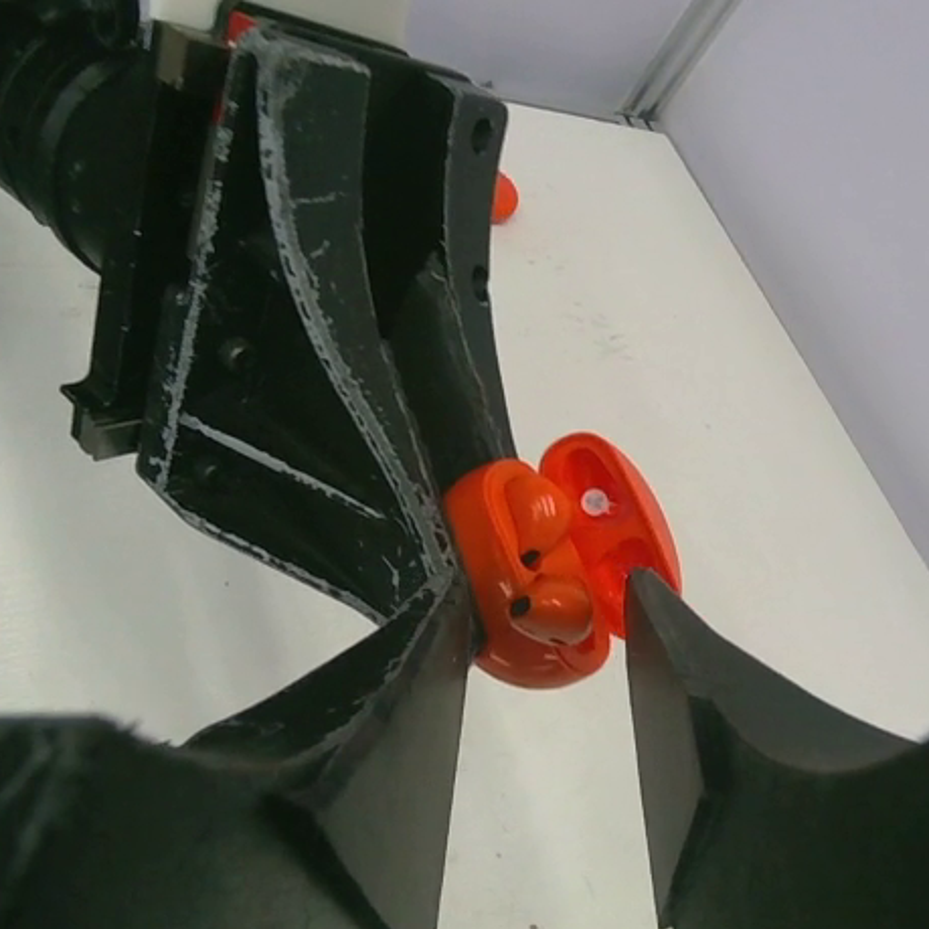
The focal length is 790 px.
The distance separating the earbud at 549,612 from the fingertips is 0.3 inches.
